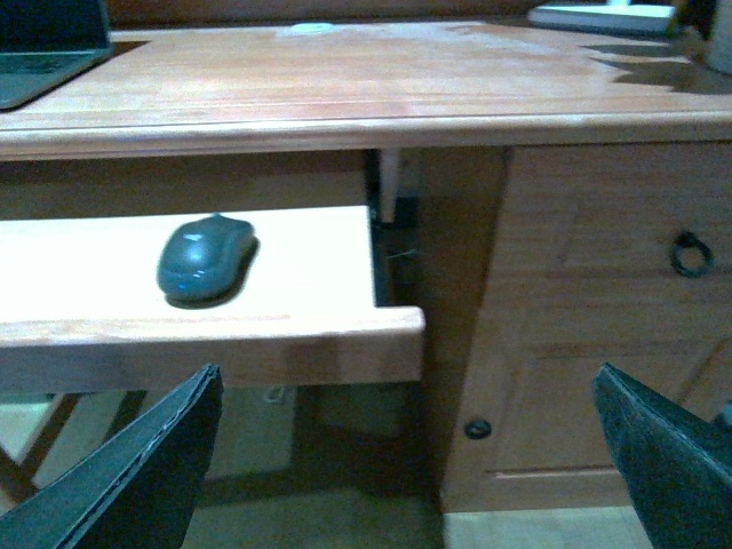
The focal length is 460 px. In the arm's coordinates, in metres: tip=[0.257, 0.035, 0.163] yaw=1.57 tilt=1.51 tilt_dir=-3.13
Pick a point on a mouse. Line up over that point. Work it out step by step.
Mouse: pixel (207, 257)
Spot straight below the gripper: (399, 487)
Error right in the image: about -0.116 m
Error up in the image: about 0.183 m
Image right, in the arm's axes = (cos(yaw), sin(yaw)) = (cos(1.57), sin(1.57)) = (0.001, 1.000)
Image up, in the arm's axes = (-sin(yaw), cos(yaw)) = (-1.000, 0.001)
Move = error right * image right + error up * image up = -0.116 * (0.001, 1.000) + 0.183 * (-1.000, 0.001) = (-0.183, -0.116) m
Target = tip + move = (0.257, 0.035) + (-0.183, -0.116) = (0.074, -0.081) m
Distance to move = sqrt((-0.183)^2 + (-0.116)^2) = 0.217 m
Lined up before the move (within 0.02 m)? 0.217 >= 0.02, so no
